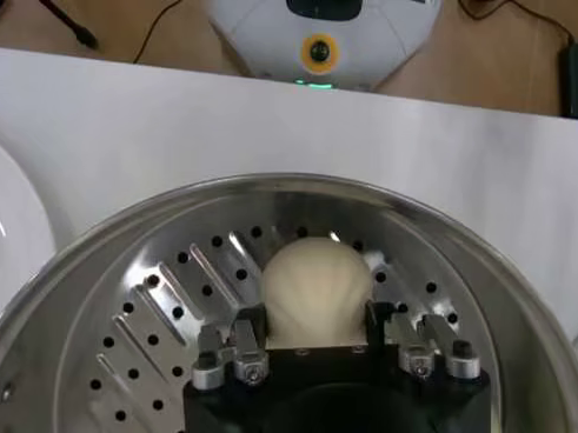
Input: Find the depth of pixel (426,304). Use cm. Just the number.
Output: 25.4
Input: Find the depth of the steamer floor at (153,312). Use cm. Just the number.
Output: 23.4
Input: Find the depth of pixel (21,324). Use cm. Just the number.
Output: 18.6
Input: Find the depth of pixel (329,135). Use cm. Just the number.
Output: 37.6
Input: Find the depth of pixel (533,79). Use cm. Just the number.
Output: 112.0
